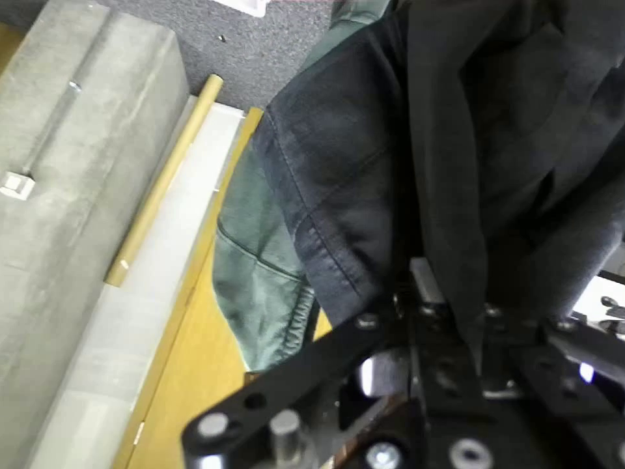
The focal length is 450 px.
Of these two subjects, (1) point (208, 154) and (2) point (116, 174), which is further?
(1) point (208, 154)

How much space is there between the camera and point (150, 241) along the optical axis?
251.8 cm

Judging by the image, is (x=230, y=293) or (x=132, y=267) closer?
(x=230, y=293)

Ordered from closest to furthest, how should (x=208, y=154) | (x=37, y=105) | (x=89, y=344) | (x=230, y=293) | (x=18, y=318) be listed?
(x=230, y=293) < (x=18, y=318) < (x=37, y=105) < (x=89, y=344) < (x=208, y=154)

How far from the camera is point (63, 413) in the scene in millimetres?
2223

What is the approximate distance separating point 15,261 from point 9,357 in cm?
38.1

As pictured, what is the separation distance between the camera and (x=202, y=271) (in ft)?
7.940

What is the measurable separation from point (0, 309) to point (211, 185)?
1172 mm

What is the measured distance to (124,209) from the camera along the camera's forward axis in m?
2.354

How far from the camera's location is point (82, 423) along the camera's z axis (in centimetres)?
221.5

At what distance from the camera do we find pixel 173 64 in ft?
7.917

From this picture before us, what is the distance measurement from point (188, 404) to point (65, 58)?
5.697ft

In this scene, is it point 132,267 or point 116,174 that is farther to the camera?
point 132,267

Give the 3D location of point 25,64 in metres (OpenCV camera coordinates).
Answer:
(-1.314, -0.783, 2.156)

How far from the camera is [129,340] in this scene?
7.708 feet

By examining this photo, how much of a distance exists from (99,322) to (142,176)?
30.89 inches

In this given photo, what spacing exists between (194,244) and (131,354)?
64.2 cm

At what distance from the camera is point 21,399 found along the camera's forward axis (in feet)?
6.406

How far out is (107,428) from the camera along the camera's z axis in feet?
7.264

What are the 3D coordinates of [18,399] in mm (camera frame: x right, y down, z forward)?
(-1200, 679, 1930)

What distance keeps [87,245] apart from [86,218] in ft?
0.487

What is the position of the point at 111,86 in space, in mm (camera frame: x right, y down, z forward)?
(-937, -694, 2173)

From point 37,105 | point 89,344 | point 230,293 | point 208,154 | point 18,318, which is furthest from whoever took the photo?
point 208,154
